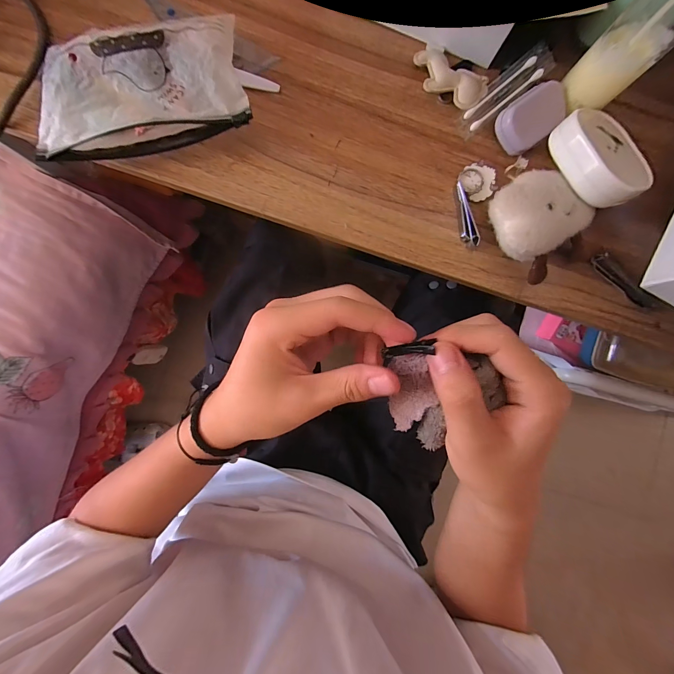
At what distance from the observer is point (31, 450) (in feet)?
1.771

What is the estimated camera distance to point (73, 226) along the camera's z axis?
1.540ft

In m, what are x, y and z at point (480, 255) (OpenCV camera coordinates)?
(0.127, -0.073, 0.282)

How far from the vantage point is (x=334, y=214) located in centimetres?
28.0

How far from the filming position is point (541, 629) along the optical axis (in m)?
1.242

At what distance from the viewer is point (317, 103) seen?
0.929 feet

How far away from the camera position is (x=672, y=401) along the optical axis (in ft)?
1.255

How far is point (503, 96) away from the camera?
272 millimetres

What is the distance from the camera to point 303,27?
28.7cm

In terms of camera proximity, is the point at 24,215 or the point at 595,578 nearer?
the point at 24,215

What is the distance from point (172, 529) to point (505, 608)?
1.167ft

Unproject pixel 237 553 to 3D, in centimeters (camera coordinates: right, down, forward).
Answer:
(-9.2, 20.1, 29.5)

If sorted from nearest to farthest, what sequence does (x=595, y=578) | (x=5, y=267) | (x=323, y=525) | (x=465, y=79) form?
(x=465, y=79), (x=323, y=525), (x=5, y=267), (x=595, y=578)

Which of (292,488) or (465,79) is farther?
(292,488)

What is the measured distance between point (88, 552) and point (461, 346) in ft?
1.029

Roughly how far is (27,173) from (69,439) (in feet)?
1.513

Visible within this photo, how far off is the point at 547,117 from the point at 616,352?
0.878ft

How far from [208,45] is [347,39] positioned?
12.4 cm

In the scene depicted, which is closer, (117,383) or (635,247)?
(635,247)

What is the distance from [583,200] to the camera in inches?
9.89

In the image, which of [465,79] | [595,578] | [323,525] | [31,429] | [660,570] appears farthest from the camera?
[595,578]

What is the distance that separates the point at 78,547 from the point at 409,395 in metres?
0.285

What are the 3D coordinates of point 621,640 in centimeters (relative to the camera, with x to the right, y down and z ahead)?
(99.4, 106.2, 111.4)
